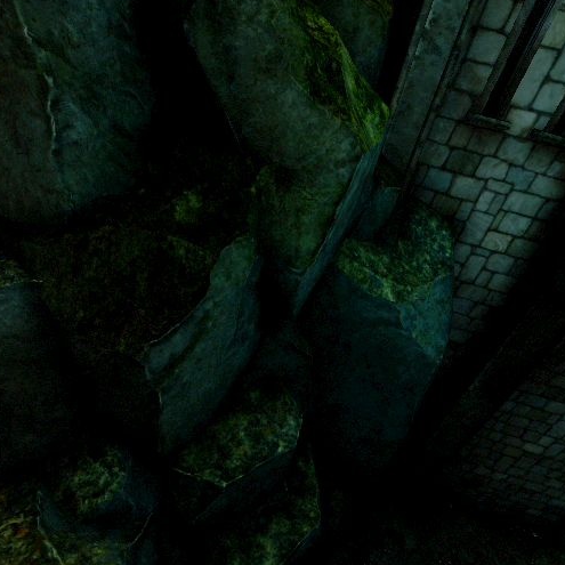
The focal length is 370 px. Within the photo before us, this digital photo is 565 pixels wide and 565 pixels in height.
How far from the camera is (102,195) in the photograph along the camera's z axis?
2765 mm

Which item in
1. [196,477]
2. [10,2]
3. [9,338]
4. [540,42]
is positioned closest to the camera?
[10,2]

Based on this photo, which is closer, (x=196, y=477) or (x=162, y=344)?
(x=162, y=344)

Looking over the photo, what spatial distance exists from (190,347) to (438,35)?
14.2 feet

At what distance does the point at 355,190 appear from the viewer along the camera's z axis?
12.1ft

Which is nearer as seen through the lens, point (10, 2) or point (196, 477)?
point (10, 2)

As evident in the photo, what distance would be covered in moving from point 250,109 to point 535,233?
16.4 feet

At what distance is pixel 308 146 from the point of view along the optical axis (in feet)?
10.5

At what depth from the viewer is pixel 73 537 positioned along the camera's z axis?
2451 millimetres

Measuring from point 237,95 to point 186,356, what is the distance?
2.15 meters

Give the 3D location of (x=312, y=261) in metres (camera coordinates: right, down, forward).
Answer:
(0.29, -0.18, 3.41)

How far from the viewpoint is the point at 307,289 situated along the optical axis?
12.4ft

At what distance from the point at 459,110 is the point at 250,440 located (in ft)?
16.5

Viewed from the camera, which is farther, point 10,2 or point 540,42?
point 540,42

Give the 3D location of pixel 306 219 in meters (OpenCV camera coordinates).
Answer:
(0.22, -0.54, 3.30)

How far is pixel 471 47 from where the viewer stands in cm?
468

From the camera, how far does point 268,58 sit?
9.84ft

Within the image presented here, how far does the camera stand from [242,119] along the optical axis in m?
3.17

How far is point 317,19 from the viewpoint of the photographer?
3.52m

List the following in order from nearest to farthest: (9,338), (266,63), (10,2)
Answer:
1. (10,2)
2. (9,338)
3. (266,63)

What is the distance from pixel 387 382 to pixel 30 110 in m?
5.17

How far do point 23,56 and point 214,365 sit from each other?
2.42 m

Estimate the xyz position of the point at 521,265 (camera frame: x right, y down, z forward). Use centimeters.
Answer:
(399, -26, 597)
